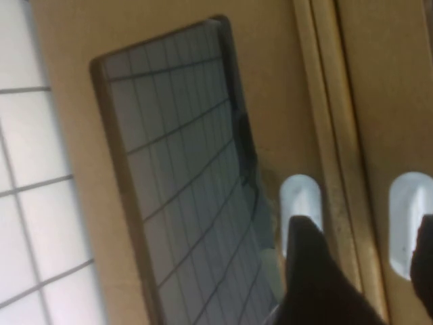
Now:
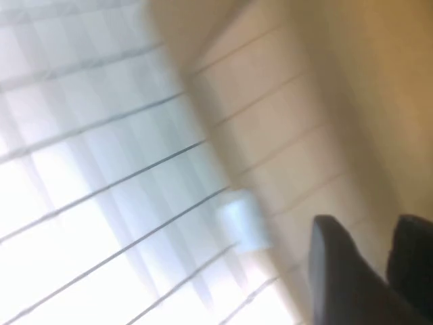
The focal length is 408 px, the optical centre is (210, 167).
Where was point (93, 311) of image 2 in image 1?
out of view
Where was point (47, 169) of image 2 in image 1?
out of view
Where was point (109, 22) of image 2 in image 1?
out of view
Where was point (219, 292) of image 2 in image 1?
out of view
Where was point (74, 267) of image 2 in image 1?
out of view
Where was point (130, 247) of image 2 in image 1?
out of view
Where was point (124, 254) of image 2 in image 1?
out of view
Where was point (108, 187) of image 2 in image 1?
out of view
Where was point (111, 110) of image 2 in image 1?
out of view
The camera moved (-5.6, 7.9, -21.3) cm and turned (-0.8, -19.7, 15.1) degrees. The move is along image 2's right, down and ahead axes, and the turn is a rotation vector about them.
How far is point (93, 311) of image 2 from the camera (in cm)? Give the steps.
Same point in image 1: out of view, so can't triangulate
Depth by eye ≈ 30.8 cm
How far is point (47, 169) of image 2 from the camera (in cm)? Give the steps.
Same point in image 1: out of view, so can't triangulate
Depth by eye ≈ 32.2 cm
